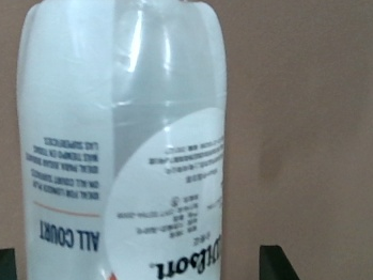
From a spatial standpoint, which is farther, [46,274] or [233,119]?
[233,119]

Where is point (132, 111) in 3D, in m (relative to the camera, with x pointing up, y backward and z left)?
(0.009, -0.124, 0.017)

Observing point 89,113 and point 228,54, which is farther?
point 228,54

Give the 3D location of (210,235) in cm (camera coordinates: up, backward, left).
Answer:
(-3.2, -14.5, -0.8)

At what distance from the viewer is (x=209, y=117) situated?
138mm

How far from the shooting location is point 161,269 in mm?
135

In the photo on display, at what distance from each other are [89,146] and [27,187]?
0.03 m

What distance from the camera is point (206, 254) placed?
0.14 metres

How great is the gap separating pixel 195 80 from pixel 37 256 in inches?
3.07

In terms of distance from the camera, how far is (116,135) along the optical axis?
4.90 inches

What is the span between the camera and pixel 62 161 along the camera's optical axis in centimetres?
12.7

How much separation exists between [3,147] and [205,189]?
0.354 ft

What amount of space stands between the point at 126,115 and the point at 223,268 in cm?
11.9

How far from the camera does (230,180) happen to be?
0.20 m

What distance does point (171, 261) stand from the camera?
136mm

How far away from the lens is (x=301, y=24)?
189mm

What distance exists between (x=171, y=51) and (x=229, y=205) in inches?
3.92

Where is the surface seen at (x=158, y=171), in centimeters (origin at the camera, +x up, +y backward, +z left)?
(-1.0, -13.0, 0.9)

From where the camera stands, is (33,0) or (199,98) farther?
(33,0)

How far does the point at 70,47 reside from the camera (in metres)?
0.12
